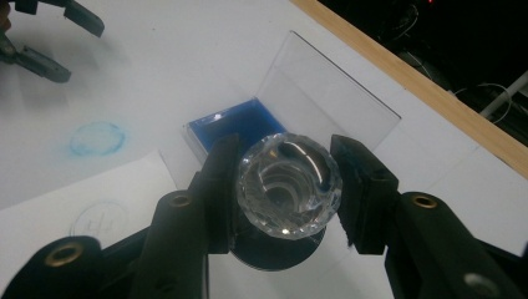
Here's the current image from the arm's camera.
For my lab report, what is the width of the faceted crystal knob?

0.033 m

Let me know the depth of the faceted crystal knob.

0.090 m

